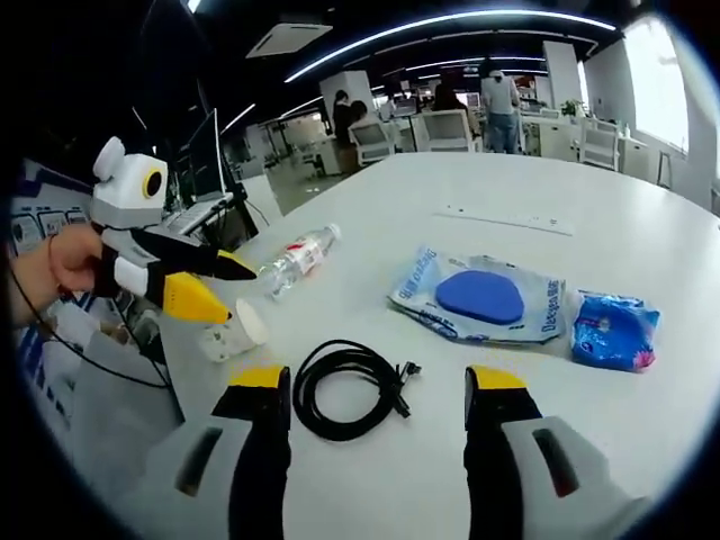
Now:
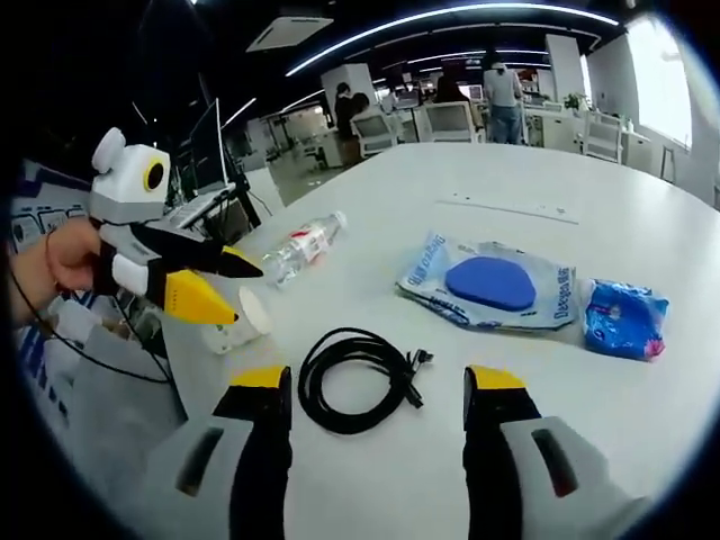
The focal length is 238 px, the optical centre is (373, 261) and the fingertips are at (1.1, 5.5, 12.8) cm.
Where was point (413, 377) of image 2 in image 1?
[402, 388]
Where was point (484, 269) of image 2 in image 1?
[474, 283]
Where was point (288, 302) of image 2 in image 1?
[284, 313]
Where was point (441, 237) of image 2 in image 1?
[432, 251]
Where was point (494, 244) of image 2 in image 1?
[484, 258]
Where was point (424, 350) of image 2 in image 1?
[413, 362]
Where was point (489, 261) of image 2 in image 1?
[480, 275]
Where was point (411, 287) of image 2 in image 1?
[401, 300]
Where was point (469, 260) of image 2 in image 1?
[460, 274]
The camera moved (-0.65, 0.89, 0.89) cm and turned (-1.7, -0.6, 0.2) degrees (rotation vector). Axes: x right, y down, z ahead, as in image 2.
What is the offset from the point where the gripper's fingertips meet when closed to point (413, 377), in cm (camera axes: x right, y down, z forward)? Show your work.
Match in image 1: (402, 388)
Lens distortion: too large to triangulate
Depth ~ 20.0 cm
Right of the camera ~ 3.8 cm
Down from the camera ~ 10.8 cm
From the fingertips = (right, down, depth) - fingertips = (3.8, 10.8, 20.0) - (1.1, 5.5, 12.8) = (2.7, 5.3, 7.2) cm
Would the fingertips close on that exact spot? no
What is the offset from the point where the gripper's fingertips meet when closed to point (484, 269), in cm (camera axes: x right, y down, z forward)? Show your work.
Match in image 1: (474, 283)
Lens distortion: small
Without the rotation = (474, 283) rotated by (1.7, 0.6, -0.2) degrees = (477, 276)
Parallax in x = 477 - 484 = -7 px, too small to triangulate
Depth ~ 26.9 cm
Right of the camera ~ 13.7 cm
Down from the camera ~ 0.9 cm
From the fingertips = (right, down, depth) - fingertips = (13.7, 0.9, 26.9) - (1.1, 5.5, 12.8) = (12.6, -4.6, 14.1) cm
Would the fingertips close on that exact spot? no
